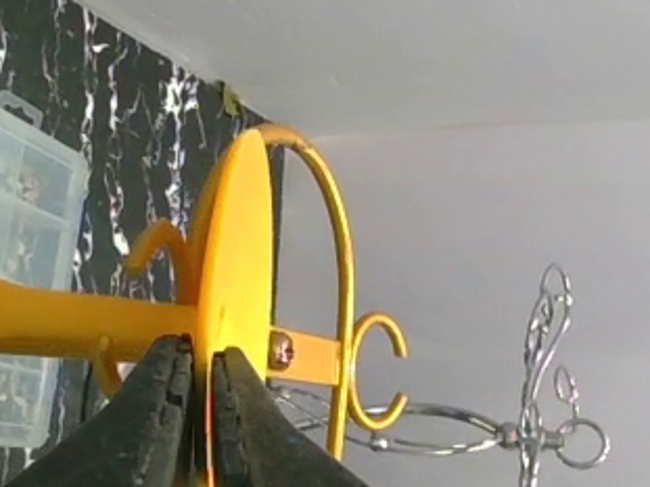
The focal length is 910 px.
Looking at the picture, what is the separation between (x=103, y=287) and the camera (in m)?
0.707

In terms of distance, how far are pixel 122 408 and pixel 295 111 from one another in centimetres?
89.1

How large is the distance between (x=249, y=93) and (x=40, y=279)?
40.0 cm

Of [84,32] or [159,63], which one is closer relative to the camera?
[84,32]

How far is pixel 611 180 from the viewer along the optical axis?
945 mm

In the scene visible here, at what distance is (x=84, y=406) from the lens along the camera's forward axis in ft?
2.243

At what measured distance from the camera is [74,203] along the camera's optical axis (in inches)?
23.82

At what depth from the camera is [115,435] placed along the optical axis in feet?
0.315

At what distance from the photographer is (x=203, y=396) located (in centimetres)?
13.2

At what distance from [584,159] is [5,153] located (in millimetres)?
620

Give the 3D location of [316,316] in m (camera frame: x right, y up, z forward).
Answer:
(-0.013, -0.083, 1.034)

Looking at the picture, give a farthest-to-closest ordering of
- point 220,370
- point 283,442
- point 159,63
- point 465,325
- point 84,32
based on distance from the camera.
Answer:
point 465,325 → point 159,63 → point 84,32 → point 220,370 → point 283,442

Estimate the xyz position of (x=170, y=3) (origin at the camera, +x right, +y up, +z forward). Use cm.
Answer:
(-12.3, 18.8, 69.9)

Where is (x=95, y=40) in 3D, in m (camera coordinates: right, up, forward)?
(-0.183, 0.161, 0.699)

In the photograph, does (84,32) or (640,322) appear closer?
(84,32)

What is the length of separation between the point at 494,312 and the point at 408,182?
17.2 centimetres

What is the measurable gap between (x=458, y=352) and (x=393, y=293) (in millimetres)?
95

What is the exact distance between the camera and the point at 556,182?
966 mm

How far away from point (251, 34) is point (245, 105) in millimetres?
203

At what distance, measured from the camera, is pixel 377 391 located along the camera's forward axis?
3.289 feet

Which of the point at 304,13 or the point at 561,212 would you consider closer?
the point at 304,13

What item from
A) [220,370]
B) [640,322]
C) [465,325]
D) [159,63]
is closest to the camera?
[220,370]

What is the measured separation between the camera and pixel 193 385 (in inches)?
5.09
